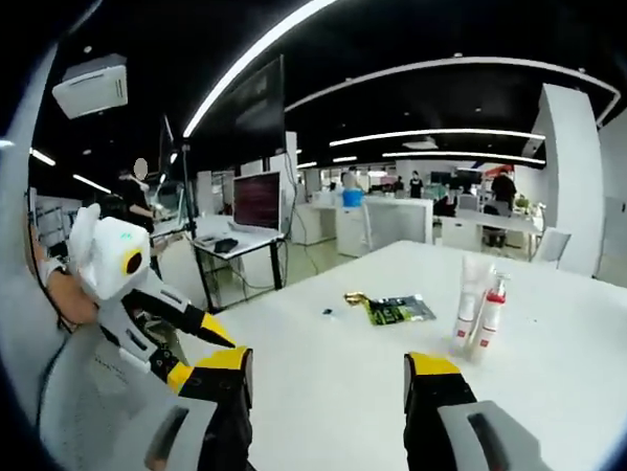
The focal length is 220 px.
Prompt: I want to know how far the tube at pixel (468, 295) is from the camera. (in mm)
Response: 302 mm.

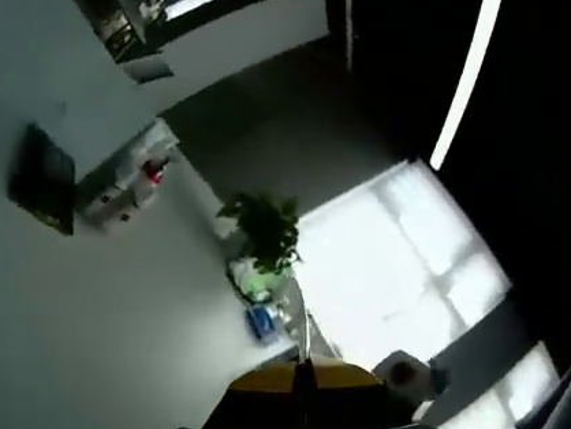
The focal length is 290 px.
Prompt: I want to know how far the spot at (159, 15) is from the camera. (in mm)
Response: 2790 mm.

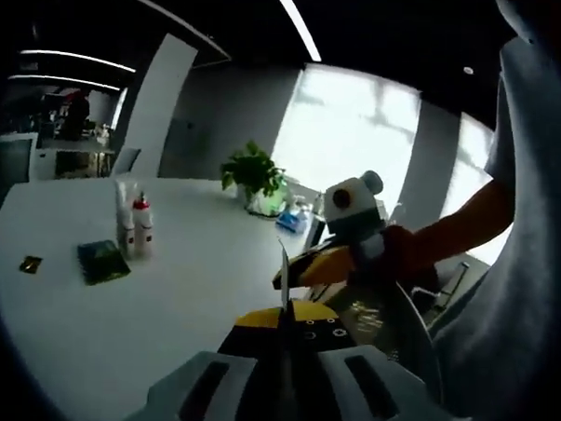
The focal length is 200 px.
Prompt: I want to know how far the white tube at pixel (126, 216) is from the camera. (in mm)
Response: 343 mm.

